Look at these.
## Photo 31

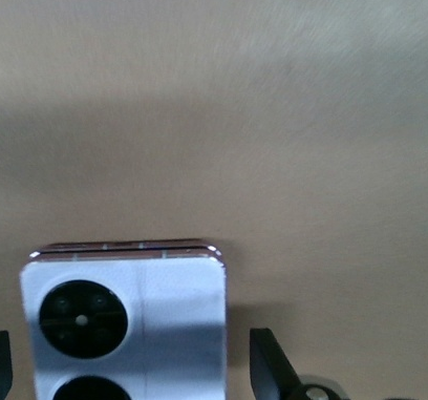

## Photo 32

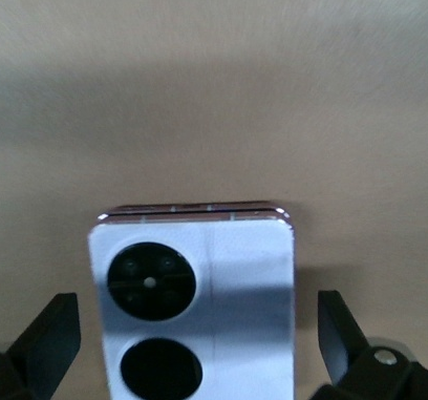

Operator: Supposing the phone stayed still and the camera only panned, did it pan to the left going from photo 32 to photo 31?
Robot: no
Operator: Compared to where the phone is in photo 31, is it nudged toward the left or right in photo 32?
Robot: right
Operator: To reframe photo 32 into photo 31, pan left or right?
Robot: right
